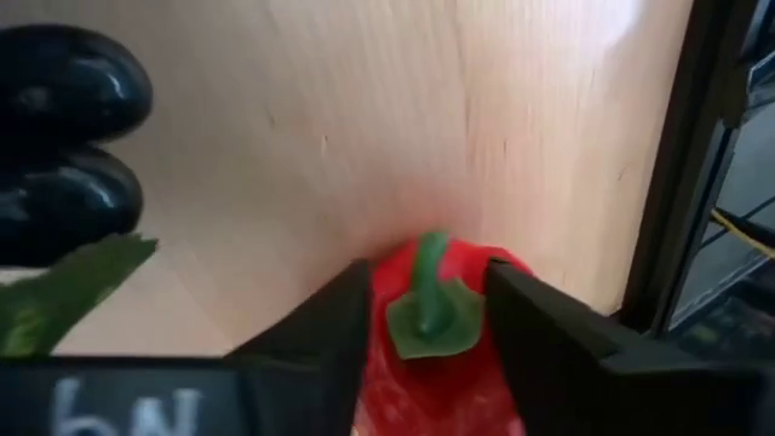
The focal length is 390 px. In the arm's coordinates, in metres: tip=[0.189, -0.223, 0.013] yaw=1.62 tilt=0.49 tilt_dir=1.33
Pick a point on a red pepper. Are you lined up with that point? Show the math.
Red pepper: at (435, 330)
Going straight down, the gripper lands at: (426, 284)
Error right in the picture ≈ -0.006 m, after correcting for the viewing angle (in raw pixels, the point is right of the landing spot)
Error up in the picture ≈ -0.003 m
Picture right, in the arm's axes = (cos(yaw), sin(yaw)) = (cos(1.62), sin(1.62)) = (-0.049, 0.999)
Picture up, in the arm's axes = (-sin(yaw), cos(yaw)) = (-0.999, -0.049)
Move = error right × picture right + error up × picture up = -0.006 × (-0.049, 0.999) + (-0.003) × (-0.999, -0.049) = (0.003, -0.006) m
New position = tip + move = (0.189, -0.223) + (0.003, -0.006) = (0.192, -0.229) m
Length of the move = √(0.003² + (-0.006)²) = 0.007 m
Lined up (within 0.02 m)? 0.007 < 0.02, so yes
